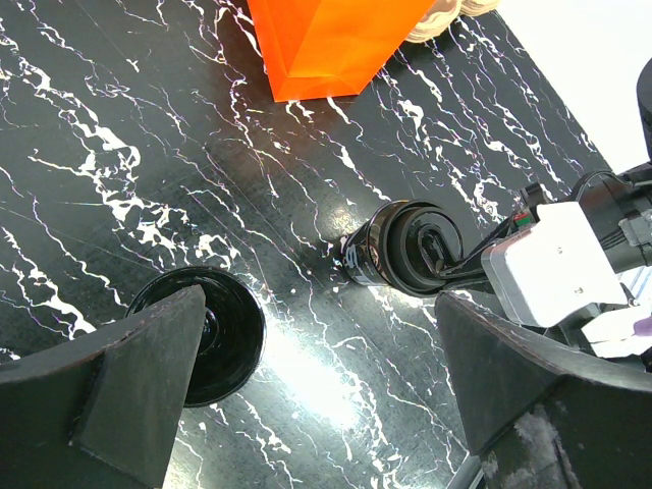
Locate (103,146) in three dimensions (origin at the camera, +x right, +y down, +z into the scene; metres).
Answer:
(-0.215, -0.098, 0.378)

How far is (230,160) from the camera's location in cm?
42.2

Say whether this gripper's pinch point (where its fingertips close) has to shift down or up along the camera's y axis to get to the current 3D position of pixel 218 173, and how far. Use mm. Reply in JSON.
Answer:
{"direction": "up", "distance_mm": 97}

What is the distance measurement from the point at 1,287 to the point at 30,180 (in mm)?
96

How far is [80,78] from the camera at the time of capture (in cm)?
38.1

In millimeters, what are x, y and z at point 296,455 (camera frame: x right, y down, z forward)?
(-31, 210, 398)

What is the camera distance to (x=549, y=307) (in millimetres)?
175

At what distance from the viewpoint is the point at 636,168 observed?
23.4cm

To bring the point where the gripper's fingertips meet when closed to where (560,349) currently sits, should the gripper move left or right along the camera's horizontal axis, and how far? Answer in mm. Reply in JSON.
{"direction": "right", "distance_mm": 56}

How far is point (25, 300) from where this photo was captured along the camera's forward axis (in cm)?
33.7

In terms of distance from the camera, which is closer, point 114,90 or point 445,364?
point 114,90

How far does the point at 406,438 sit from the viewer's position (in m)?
0.445

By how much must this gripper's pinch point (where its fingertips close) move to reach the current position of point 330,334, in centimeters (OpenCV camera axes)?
(0.5, 7.4, 28.2)

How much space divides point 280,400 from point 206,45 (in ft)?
1.274

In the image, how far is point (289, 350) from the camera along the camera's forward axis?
41.3cm

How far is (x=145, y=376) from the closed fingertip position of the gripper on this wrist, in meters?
0.068

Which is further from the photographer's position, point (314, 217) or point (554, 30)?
point (554, 30)

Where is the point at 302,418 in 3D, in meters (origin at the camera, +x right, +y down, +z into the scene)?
(-0.026, 0.174, 0.406)

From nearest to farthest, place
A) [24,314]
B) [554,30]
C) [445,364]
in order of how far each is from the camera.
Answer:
[24,314] < [445,364] < [554,30]

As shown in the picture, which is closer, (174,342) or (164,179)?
(174,342)

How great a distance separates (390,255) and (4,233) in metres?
0.333

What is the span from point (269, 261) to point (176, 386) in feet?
0.990

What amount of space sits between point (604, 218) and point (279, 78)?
32.8 centimetres

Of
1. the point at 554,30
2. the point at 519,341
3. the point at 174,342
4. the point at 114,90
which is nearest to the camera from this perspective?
the point at 519,341

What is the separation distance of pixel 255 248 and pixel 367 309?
144mm

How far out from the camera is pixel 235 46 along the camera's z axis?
0.445 metres

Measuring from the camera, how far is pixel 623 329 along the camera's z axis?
167mm
